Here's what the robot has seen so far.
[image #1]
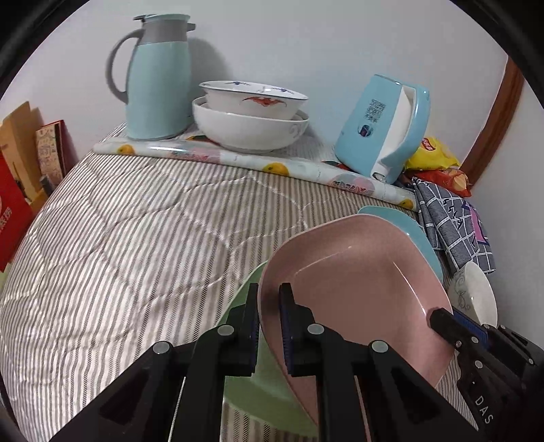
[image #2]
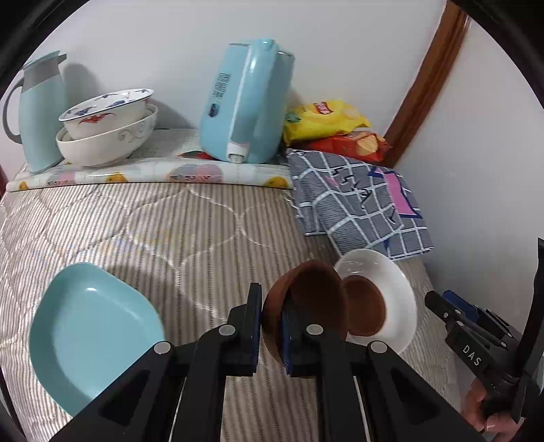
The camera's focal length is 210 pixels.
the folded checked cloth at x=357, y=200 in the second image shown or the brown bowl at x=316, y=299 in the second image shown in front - The brown bowl.
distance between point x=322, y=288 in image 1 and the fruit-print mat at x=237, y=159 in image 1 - 22 centimeters.
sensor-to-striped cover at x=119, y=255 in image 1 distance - 18 centimeters.
